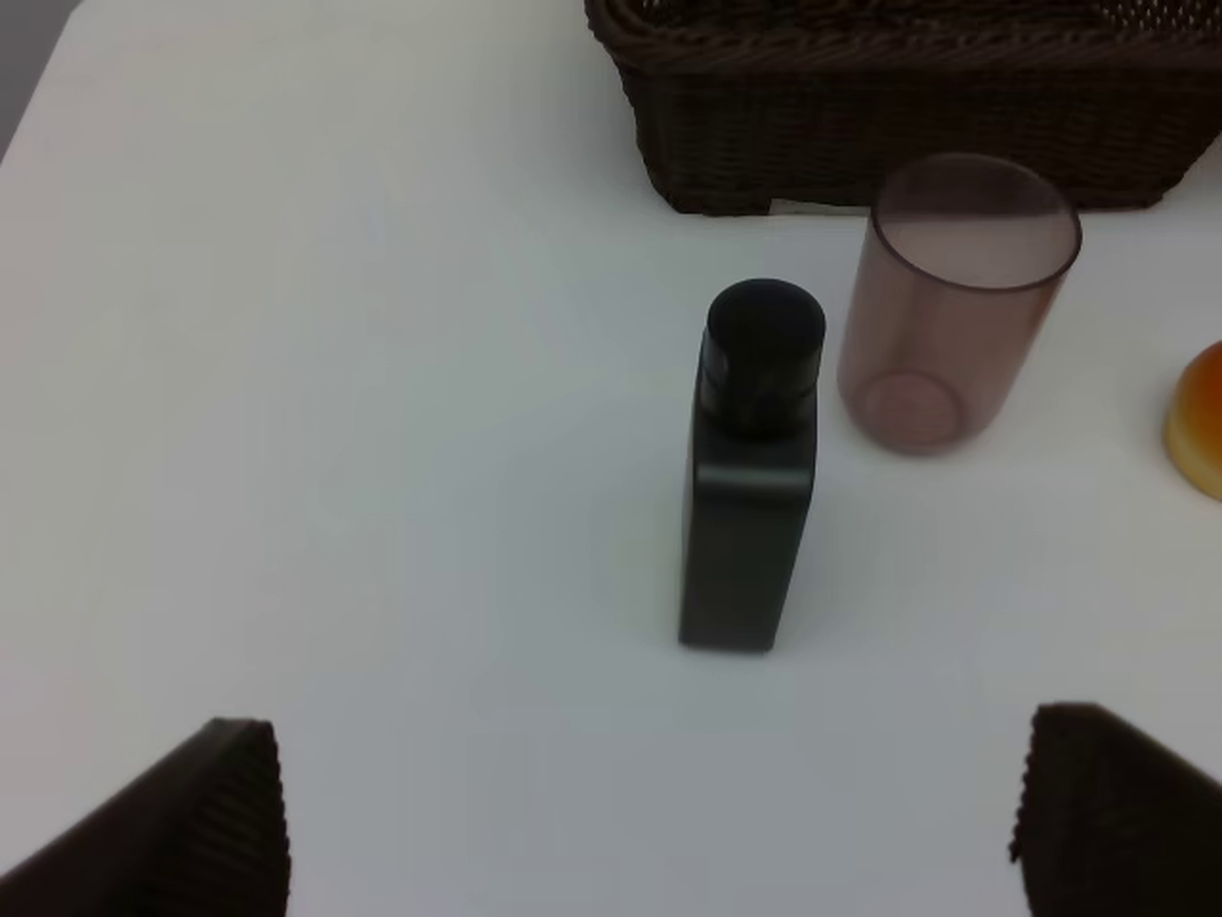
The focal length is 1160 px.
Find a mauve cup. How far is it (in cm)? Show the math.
Pixel: (974, 243)
Opposite edges: (871, 437), (1008, 163)
Apparent size = √((1008 - 871)² + (437 - 163)²) = 306 px
Actual size ≈ 10.6 cm
Depth = focal length × actual size / apparent size = 1160 × 10.6 / 306 = 40.2 cm
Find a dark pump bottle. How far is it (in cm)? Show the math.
Pixel: (753, 411)
Opposite edges: (690, 460), (814, 470)
Apparent size = √((814 - 690)² + (470 - 460)²) = 124 px
Actual size ≈ 3.4 cm
Depth = focal length × actual size / apparent size = 1160 × 3.4 / 124 = 31.8 cm
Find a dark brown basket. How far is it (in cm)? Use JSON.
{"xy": [766, 100], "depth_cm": 44.5}
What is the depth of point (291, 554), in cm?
40.4
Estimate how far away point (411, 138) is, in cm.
53.8
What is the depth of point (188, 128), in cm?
53.9
